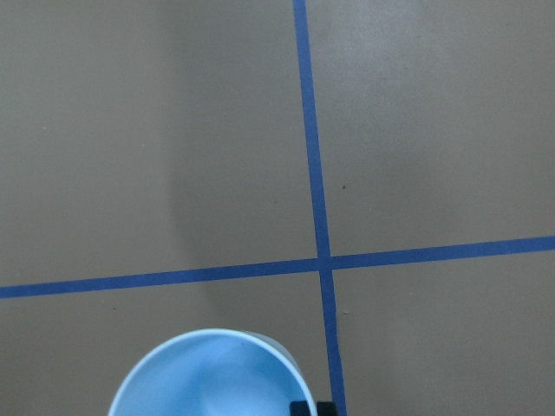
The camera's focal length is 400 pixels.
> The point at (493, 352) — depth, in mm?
It's roughly 289 millimetres from the lens.
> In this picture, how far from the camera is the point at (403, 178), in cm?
I'd estimate 30.6 centimetres.
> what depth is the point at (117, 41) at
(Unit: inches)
Its depth is about 13.7 inches.
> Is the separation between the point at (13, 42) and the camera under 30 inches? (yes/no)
Yes.
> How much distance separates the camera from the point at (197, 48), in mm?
Approximately 337 millimetres.
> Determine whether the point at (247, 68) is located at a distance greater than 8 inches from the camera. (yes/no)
Yes.
